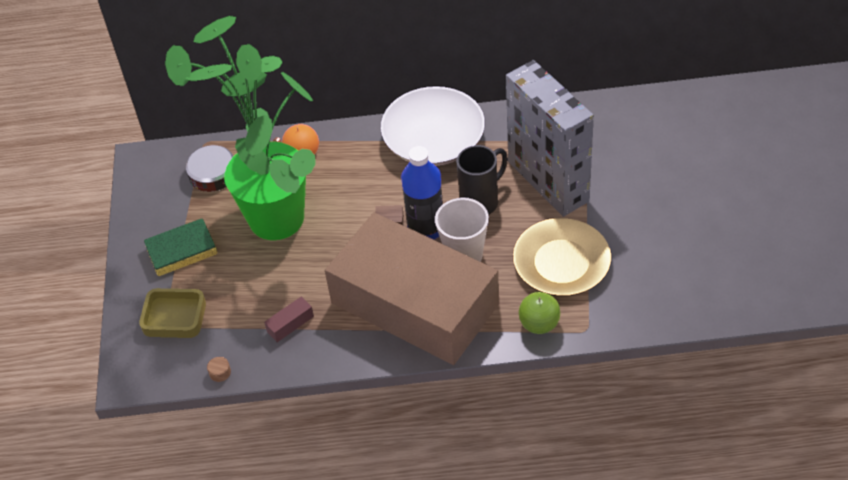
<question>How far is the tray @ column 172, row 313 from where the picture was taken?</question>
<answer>7.0 ft</answer>
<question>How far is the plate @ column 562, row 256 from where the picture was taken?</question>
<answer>7.1 ft</answer>
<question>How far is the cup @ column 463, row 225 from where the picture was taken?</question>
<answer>7.1 ft</answer>
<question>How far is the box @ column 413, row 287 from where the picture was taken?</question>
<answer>6.7 ft</answer>
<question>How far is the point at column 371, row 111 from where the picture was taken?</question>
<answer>8.9 ft</answer>
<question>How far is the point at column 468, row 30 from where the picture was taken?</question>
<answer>8.4 ft</answer>
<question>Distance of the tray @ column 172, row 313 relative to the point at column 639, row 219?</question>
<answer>2.6 ft</answer>
